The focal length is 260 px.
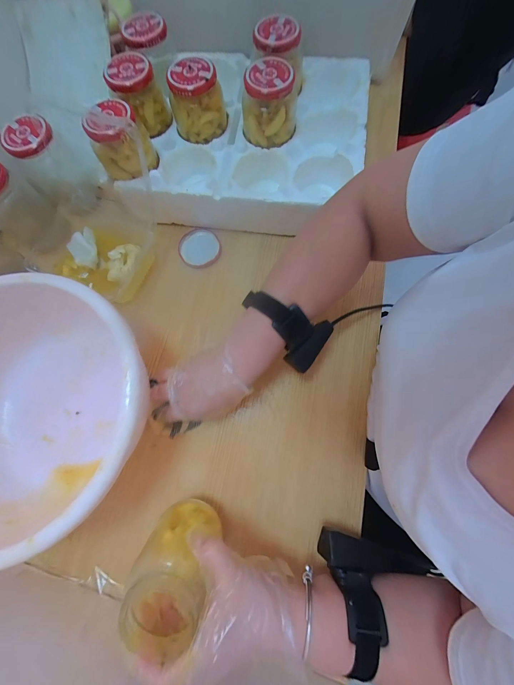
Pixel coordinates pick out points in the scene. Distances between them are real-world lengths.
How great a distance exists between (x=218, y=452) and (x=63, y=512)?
0.187 meters

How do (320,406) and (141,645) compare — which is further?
(320,406)

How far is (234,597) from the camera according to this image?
227mm

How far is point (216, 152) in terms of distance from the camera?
1.361 feet

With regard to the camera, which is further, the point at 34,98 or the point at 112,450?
the point at 34,98

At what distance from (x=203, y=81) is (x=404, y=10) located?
37.6 cm

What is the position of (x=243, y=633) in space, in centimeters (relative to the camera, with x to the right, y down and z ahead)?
(-1.2, 25.1, 22.1)

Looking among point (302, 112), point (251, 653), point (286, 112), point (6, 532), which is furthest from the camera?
point (302, 112)

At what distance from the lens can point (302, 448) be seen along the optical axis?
0.366 metres

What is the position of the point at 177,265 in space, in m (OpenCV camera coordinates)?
(-0.135, -0.131, 0.435)

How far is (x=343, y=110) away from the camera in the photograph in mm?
423

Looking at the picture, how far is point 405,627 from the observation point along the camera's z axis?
239 mm

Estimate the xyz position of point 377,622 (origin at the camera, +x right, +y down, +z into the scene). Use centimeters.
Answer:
(11.4, 26.3, 24.0)

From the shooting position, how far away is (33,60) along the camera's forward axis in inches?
17.31

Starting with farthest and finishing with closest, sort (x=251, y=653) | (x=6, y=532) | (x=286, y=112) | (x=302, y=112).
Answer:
(x=302, y=112), (x=286, y=112), (x=6, y=532), (x=251, y=653)

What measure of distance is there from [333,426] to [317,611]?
0.191 meters

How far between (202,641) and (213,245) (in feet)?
1.565

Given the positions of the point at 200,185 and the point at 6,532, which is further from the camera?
the point at 200,185

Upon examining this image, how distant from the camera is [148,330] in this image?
0.404 m

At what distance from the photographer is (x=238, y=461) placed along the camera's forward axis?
37.0cm

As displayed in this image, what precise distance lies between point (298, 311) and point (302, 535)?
0.940 feet

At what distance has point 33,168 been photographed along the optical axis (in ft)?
1.276

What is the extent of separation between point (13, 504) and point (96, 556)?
0.124m
